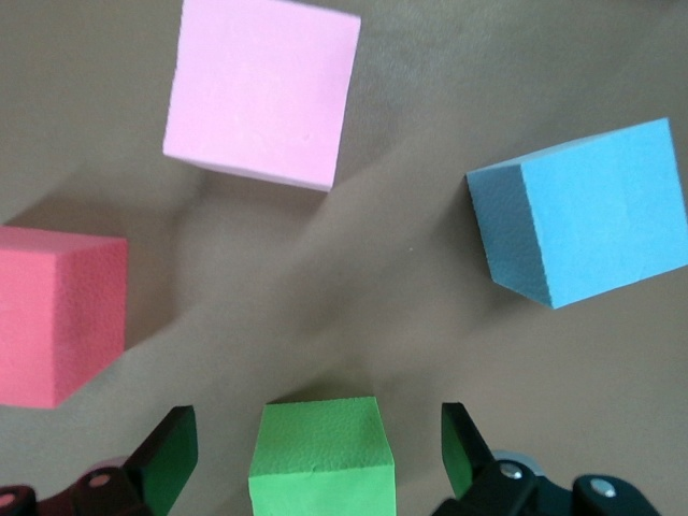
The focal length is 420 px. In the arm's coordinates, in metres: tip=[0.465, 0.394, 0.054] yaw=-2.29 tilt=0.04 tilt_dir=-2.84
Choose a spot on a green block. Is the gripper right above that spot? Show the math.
Green block: pixel (320, 457)
Spot straight below the gripper: (321, 357)
Offset right in the image ~ 0.000 m
Offset up in the image ~ -0.025 m
Image right, in the arm's axes = (cos(yaw), sin(yaw)) = (cos(-2.29), sin(-2.29)) = (-0.659, -0.752)
Image up, in the arm's axes = (-sin(yaw), cos(yaw)) = (0.752, -0.659)
Move = offset right * image right + offset up * image up = 0.000 * (-0.659, -0.752) + (-0.025) * (0.752, -0.659) = (-0.019, 0.016) m
Goal = tip + move = (0.465, 0.394) + (-0.019, 0.016) = (0.446, 0.410) m
Distance to move = sqrt((-0.019)**2 + 0.016**2) = 0.025 m
Lined up (within 0.02 m)? 0.025 >= 0.02, so no
